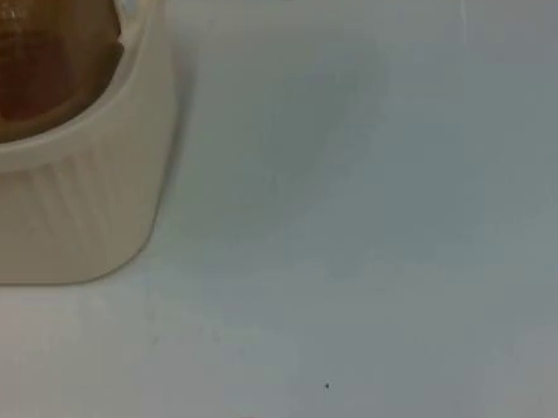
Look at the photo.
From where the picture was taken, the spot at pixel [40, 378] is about 0.44 metres away.
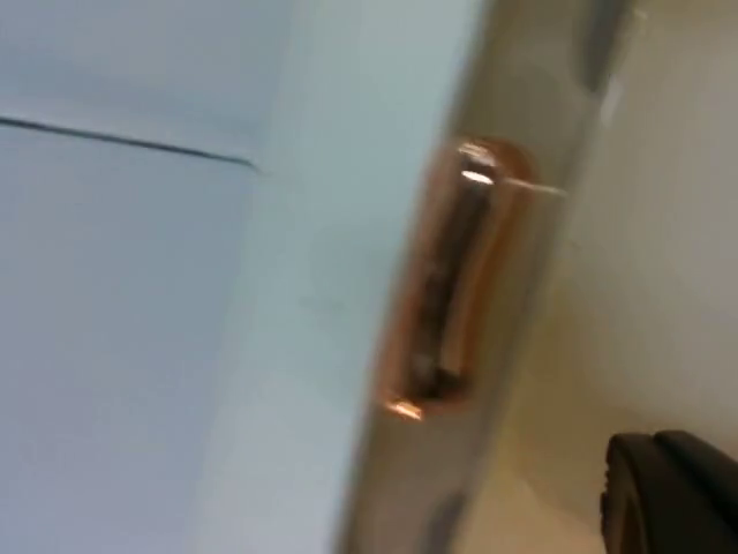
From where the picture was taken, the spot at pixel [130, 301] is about 0.40 metres away.
